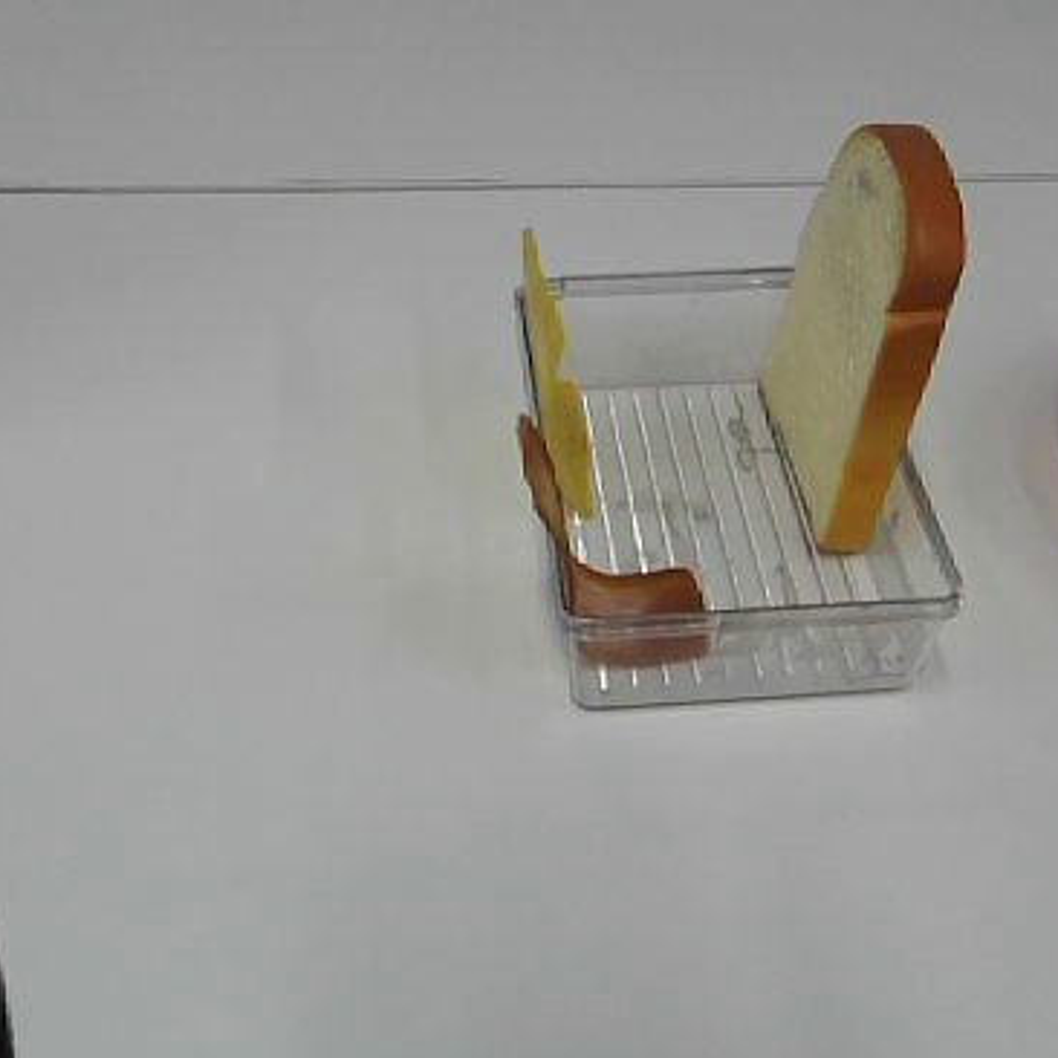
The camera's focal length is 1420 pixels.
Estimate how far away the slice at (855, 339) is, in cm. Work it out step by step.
Real size: about 13.9 cm
Edge pixels: (806, 500), (920, 127)
Size in the image = sqrt((920 - 806)^2 + (500 - 127)^2) = 390 px
Depth = focal length * real size / size in the image = 1420 * 13.9 / 390 = 50.6 cm
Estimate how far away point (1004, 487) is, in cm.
57.4
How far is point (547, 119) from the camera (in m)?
0.75
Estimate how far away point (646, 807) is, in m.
0.46
